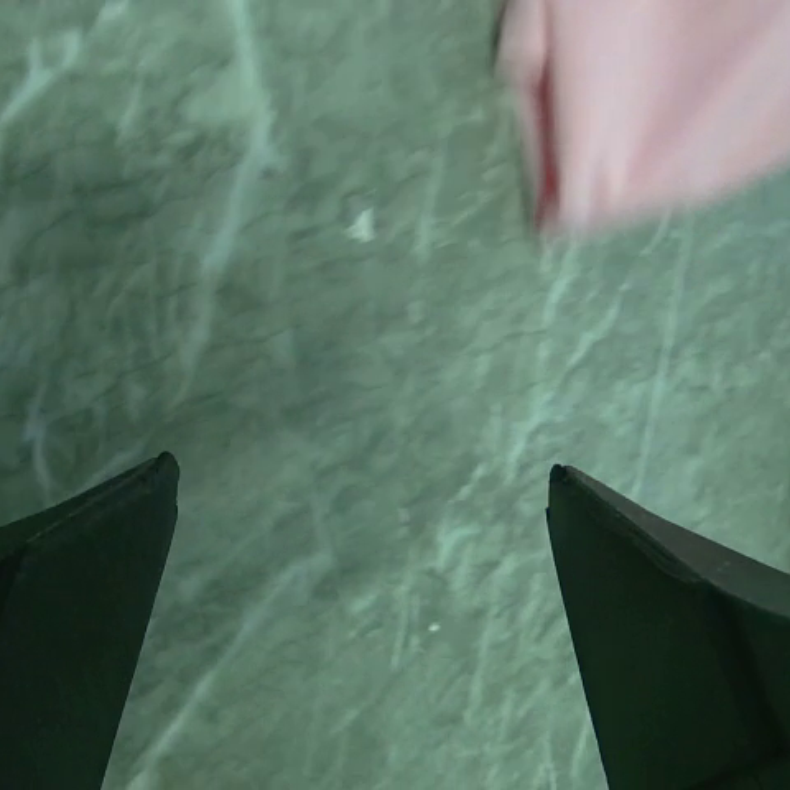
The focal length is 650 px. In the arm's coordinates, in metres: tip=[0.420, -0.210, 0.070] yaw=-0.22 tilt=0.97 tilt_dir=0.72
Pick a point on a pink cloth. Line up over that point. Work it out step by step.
Pink cloth: at (657, 106)
Spot straight below the gripper: (245, 436)
Error right in the image ≈ 0.175 m
Error up in the image ≈ 0.121 m
Image right, in the arm's axes = (cos(yaw), sin(yaw)) = (cos(-0.22), sin(-0.22)) = (0.976, -0.218)
Image up, in the arm's axes = (-sin(yaw), cos(yaw)) = (0.218, 0.976)
Move = error right · image right + error up · image up = 0.175 · (0.976, -0.218) + 0.121 · (0.218, 0.976) = (0.197, 0.080) m
New position = tip + move = (0.420, -0.210) + (0.197, 0.080) = (0.617, -0.130) m
Distance to move = √(0.197² + 0.080²) = 0.213 m
Lined up before the move (within 0.02 m)? 0.213 ≥ 0.02, so no
